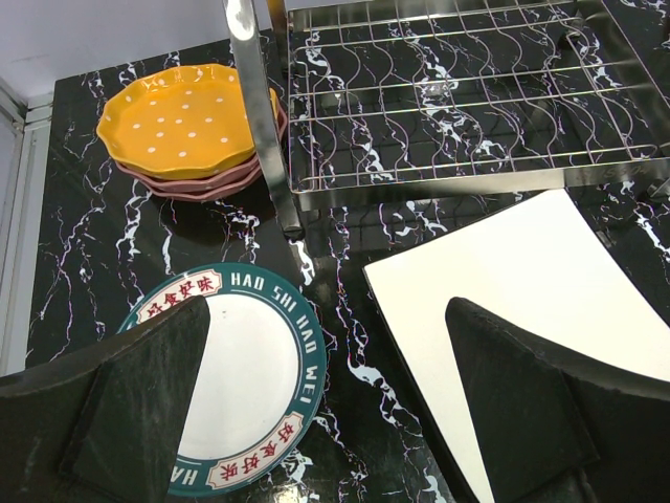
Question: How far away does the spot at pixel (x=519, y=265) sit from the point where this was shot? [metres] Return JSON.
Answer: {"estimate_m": 0.366}

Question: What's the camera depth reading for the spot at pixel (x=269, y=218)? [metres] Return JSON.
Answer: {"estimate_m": 0.451}

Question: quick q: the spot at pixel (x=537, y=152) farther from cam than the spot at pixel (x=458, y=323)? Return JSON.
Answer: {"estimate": true}

